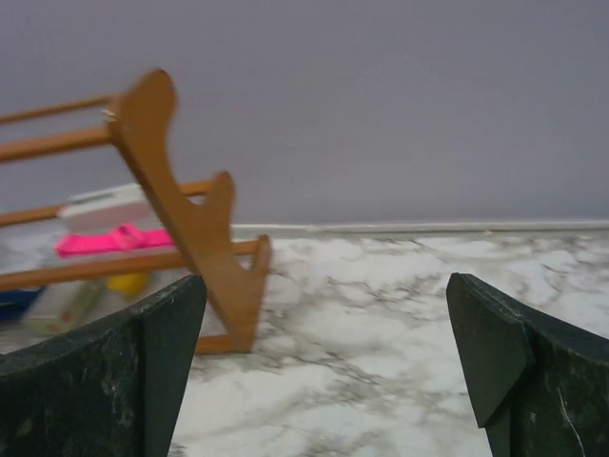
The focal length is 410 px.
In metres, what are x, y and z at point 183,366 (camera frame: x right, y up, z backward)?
(-0.037, -0.043, -0.131)

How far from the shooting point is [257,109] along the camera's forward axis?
22.17 inches

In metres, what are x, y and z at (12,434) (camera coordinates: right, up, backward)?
(-0.044, -0.031, -0.067)

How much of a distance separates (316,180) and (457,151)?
20.5cm

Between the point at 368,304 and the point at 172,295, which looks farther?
the point at 368,304

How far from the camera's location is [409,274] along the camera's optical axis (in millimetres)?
526

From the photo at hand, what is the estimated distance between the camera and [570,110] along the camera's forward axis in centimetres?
45.1

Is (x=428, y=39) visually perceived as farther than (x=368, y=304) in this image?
No

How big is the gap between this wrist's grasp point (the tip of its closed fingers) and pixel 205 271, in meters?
0.282

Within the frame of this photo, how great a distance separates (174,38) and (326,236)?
1.087 feet

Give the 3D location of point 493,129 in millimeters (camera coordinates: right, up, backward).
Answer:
(235, 124, -491)

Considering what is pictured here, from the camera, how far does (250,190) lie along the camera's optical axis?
0.661 meters

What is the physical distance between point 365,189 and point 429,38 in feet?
0.736

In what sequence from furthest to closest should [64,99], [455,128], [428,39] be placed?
[64,99]
[455,128]
[428,39]

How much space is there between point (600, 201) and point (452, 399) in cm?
34.5

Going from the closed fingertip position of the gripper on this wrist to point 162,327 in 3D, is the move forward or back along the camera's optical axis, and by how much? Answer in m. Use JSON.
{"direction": "back", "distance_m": 0.032}

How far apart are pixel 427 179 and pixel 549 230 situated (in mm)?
177

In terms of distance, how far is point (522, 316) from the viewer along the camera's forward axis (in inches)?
3.71

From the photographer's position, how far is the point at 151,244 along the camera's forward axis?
0.430m

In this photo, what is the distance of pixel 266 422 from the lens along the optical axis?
0.422 meters

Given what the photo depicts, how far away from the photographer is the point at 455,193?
1.854ft

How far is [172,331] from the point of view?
0.123 m

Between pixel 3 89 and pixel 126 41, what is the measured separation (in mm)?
249

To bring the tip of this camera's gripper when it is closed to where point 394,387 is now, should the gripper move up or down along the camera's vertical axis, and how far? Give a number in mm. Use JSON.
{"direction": "down", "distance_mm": 143}

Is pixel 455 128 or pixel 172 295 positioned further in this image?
pixel 455 128

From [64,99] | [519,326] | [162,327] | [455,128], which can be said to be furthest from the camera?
[64,99]

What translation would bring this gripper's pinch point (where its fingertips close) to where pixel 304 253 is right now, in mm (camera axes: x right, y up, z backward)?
(-6, -18, -459)
